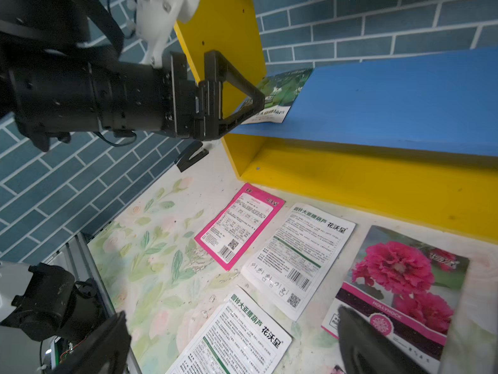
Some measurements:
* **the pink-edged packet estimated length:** 17.2 centimetres
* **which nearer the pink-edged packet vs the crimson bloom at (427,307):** the crimson bloom
